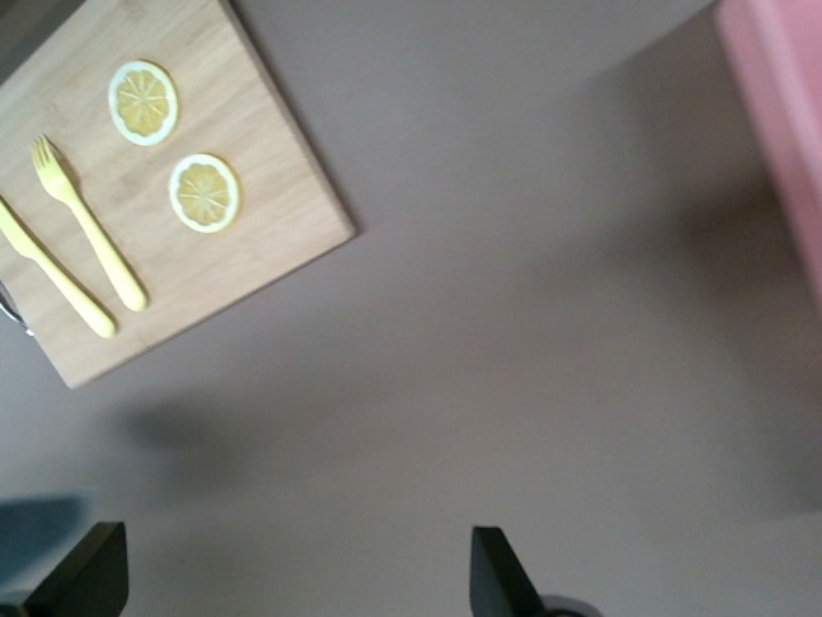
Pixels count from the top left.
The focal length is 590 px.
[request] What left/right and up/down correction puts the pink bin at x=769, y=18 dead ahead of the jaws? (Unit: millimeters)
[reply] right: 190 millimeters, up: 177 millimeters
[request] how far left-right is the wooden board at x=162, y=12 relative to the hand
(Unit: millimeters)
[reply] left: 114 millimeters
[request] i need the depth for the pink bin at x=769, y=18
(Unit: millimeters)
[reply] around 242 millimeters
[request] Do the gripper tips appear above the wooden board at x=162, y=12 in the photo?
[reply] no
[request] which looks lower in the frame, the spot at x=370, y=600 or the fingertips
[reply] the spot at x=370, y=600
